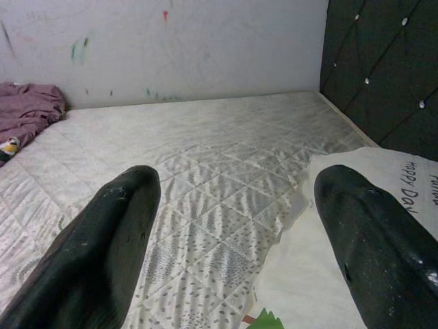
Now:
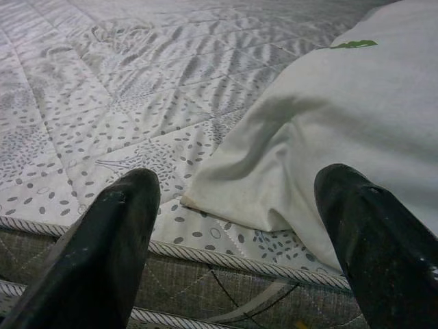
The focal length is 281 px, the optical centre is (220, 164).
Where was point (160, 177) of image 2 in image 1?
out of view
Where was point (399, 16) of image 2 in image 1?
[306, 260]
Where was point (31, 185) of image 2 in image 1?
out of view
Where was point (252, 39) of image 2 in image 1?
[205, 200]
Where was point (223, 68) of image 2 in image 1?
[181, 255]
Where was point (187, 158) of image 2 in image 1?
out of view
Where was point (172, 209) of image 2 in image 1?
out of view
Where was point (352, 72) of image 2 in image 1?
out of view
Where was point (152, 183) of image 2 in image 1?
on the gripper
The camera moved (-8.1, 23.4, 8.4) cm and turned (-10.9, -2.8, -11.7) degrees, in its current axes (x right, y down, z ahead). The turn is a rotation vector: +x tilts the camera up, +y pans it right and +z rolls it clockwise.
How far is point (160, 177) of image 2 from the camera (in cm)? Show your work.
Same point in image 1: out of view, so can't triangulate
Estimated depth ≈ 30.0 cm
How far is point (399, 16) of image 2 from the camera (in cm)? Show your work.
Same point in image 1: (306, 260)
Lens distortion: small
Corrected for the turn = (306, 260) rotated by (10.9, 2.8, 11.7) degrees = (301, 221)
Parallax in y = 221 - 16 = 205 px
Pixels from centre = 221 - 164 = 57 px
Depth = (focal length * move down - pixels from centre * move ahead) / parallax = (281 * 23.4 - 57 * 8.4) / 205 = (6575.4 - 478.8) / 205 = 6096.6 / 205 = 29.7 cm
